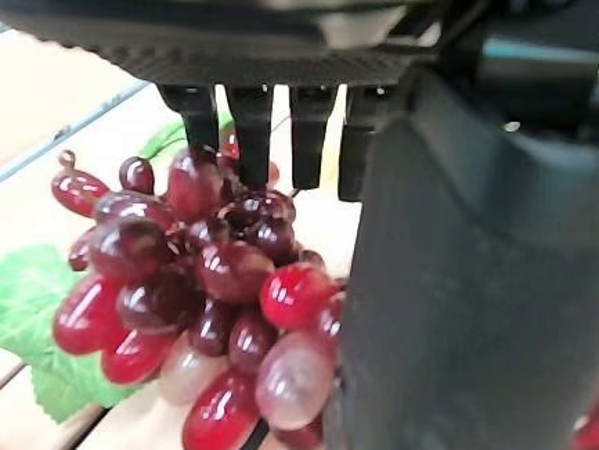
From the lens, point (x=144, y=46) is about 6.2 cm away.
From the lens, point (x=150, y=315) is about 11.8 cm away.
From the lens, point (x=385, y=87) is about 8.7 cm away.
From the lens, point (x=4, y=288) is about 14.8 cm away.
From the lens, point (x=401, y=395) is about 6.7 cm away.
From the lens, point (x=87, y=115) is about 28.0 cm away.
